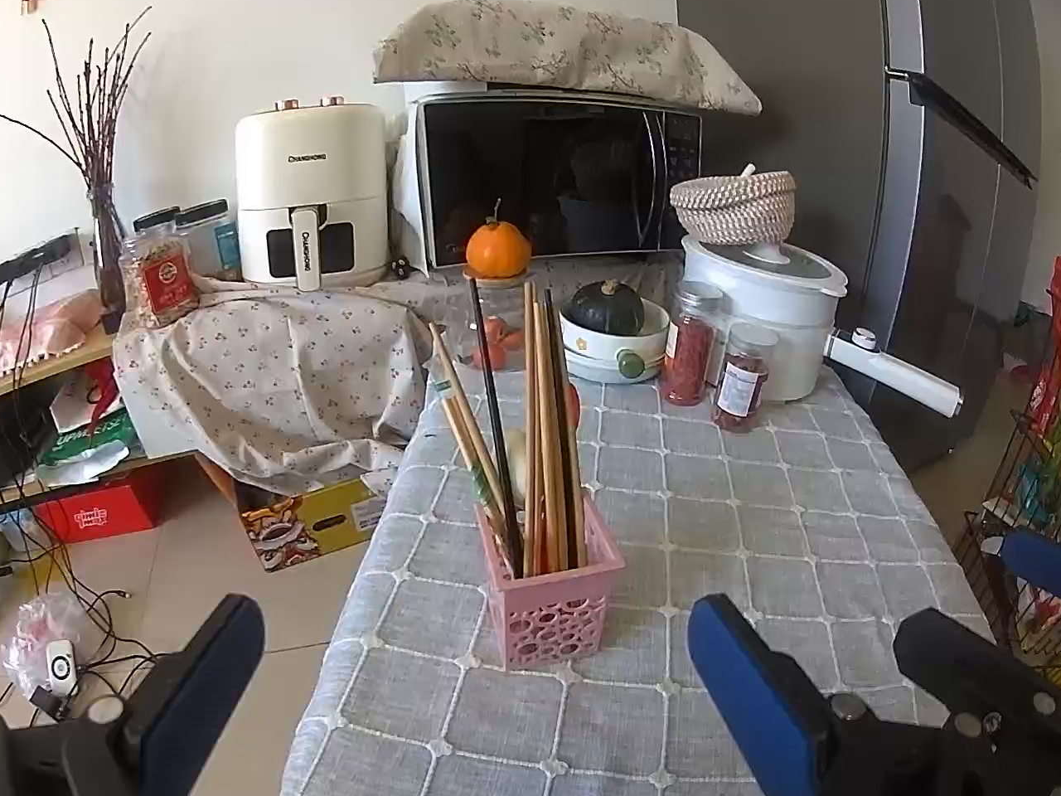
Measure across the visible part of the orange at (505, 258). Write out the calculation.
True size ≈ 8.3 cm
Edge pixels: (470, 237), (527, 272)
Apparent size = √((527 - 470)² + (272 - 237)²) = 67 px
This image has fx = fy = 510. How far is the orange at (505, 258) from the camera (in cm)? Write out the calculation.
Distance = focal length · true size / apparent size = 510 · 8.3 / 67 = 63.2 cm
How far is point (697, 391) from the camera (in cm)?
59.3
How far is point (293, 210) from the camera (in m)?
0.629
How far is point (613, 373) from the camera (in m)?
0.613
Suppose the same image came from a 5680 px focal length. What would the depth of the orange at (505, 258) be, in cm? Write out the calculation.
Distance = focal length · true size / apparent size = 5680 · 8.3 / 67 = 703.6 cm
